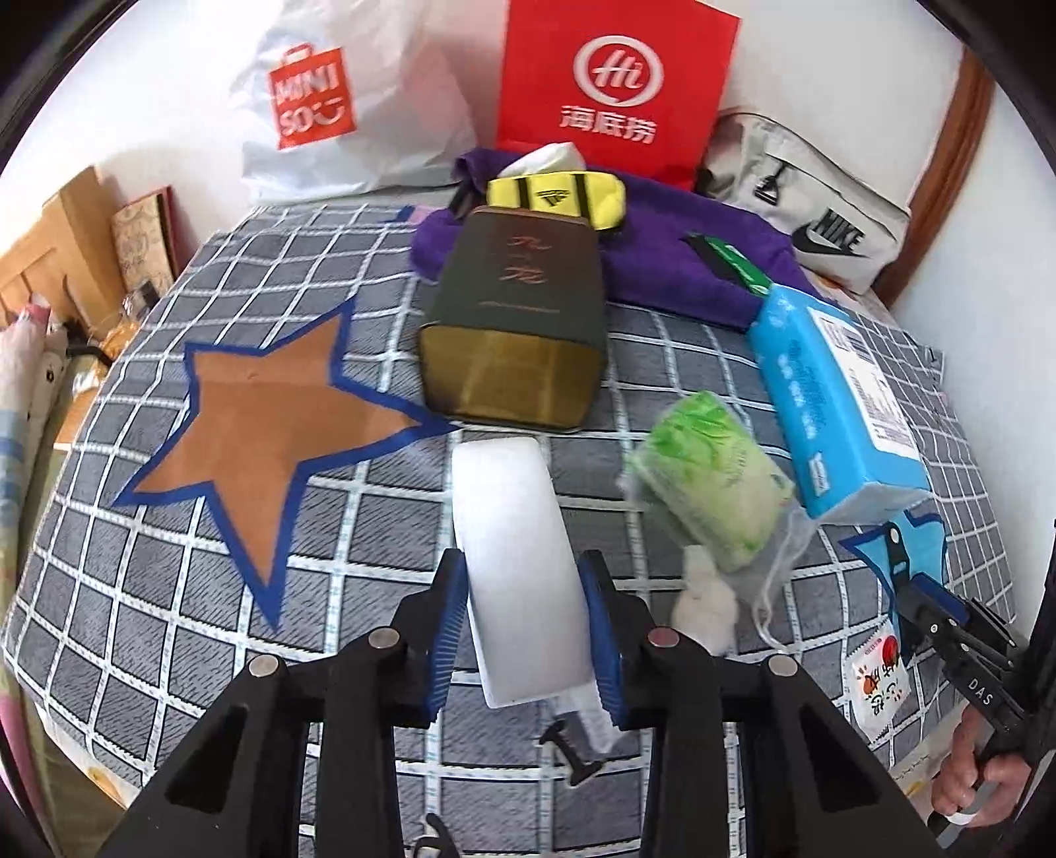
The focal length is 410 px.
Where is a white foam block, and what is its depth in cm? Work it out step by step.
Location: (526, 591)
Edges: (468, 577), (574, 559)
Size in the image = √((574 - 468)² + (577 - 559)²) = 108 px
Actual size ≈ 2.9 cm
Depth = focal length × actual size / size in the image = 410 × 2.9 / 108 = 11.0 cm
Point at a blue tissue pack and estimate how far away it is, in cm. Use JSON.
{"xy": [856, 457], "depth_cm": 15.5}
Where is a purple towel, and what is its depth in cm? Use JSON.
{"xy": [661, 284], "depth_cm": 24.7}
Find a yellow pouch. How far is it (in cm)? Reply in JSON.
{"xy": [595, 198], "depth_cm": 27.4}
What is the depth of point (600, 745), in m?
0.124
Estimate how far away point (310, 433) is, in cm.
18.2
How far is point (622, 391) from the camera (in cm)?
22.1
